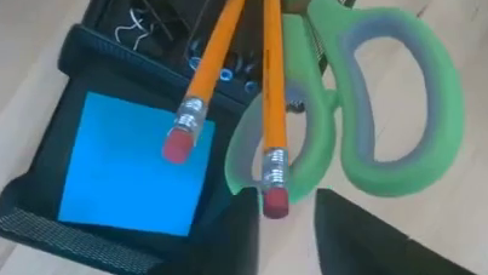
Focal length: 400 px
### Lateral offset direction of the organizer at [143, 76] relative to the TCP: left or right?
Left, judging by the image.

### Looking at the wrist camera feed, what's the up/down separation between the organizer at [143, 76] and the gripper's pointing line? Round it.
You need 2cm up.

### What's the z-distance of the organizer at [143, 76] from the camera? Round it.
About 21cm from the camera.

